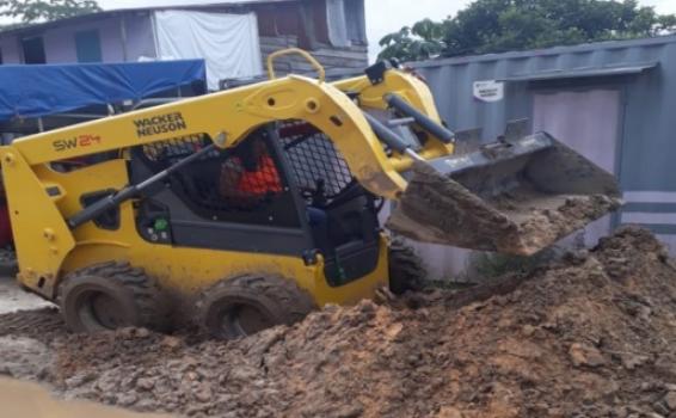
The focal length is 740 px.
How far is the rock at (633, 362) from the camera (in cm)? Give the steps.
Opposite edges: (621, 359), (648, 359)
Actual size ≈ 13.4 cm
Size in the image = 648 − 621 = 27 px
Distance = focal length × actual size / size in the image = 740 × 13.4 / 27 = 367.3 cm
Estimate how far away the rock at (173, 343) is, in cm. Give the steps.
Opposite edges: (161, 340), (182, 347)
Actual size ≈ 14.7 cm
Size in the image = √((182 − 161)² + (347 − 340)²) = 22 px
Distance = focal length × actual size / size in the image = 740 × 14.7 / 22 = 494.5 cm
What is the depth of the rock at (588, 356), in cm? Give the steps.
Opposite edges: (568, 353), (603, 356)
Actual size ≈ 17.7 cm
Size in the image = √((603 − 568)² + (356 − 353)²) = 35 px
Distance = focal length × actual size / size in the image = 740 × 17.7 / 35 = 374.2 cm
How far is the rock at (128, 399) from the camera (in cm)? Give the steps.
Opposite edges: (117, 400), (137, 400)
Actual size ≈ 12.1 cm
Size in the image = 137 − 117 = 20 px
Distance = focal length × actual size / size in the image = 740 × 12.1 / 20 = 447.7 cm
